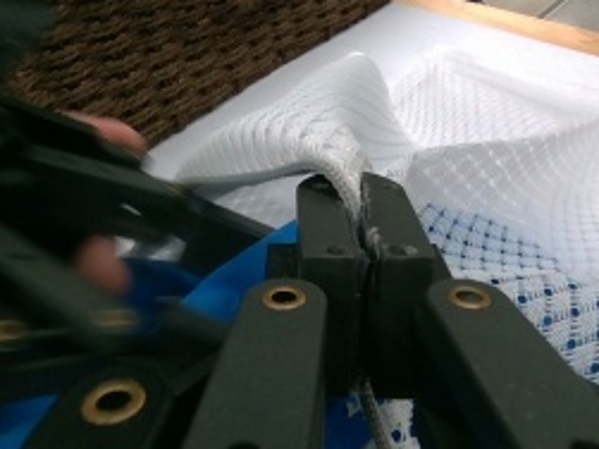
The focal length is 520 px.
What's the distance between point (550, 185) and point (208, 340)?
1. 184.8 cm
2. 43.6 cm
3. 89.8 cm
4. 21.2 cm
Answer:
4
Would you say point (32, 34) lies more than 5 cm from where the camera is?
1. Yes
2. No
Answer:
1
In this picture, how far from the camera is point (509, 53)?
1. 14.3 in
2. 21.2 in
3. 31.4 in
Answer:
1
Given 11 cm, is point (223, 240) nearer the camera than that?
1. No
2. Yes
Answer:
1
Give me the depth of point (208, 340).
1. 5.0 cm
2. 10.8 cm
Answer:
2
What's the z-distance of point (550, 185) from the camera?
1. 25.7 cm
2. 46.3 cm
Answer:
1
